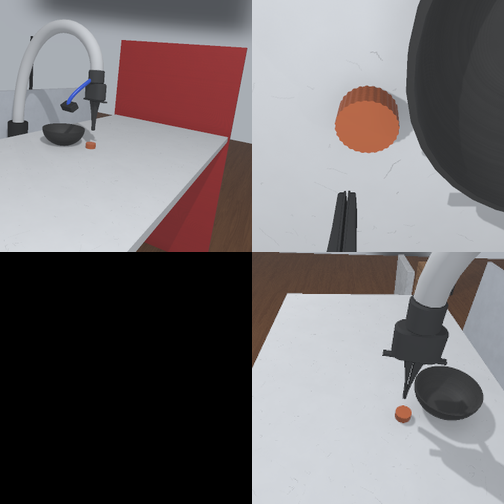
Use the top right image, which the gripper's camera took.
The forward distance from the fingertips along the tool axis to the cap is 53mm.
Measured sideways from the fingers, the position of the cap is 8mm right.
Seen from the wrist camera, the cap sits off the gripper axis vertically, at 7mm up.
